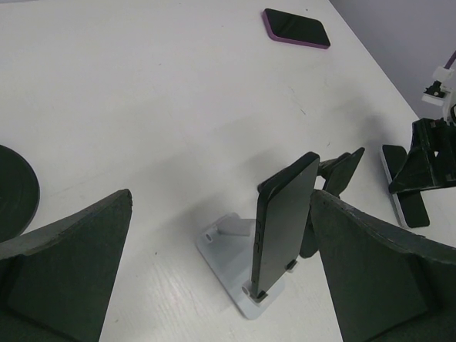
how far forward must the claw go to be level with the white stand at 226,243 -> Around 68mm forward.
Which way, and how far, should the hand shift sideways to be centered on the round-based black stand at 7,184? -> 205mm to the left, roughly.
How far forward is the round-based black stand at 7,184, measured from the fingertips along where the gripper points? -> Roughly 82mm ahead of the tips.
What's the sideways correction so the jaws line up with the white stand at 226,243? -> Roughly 4mm to the right for the white stand at 226,243.
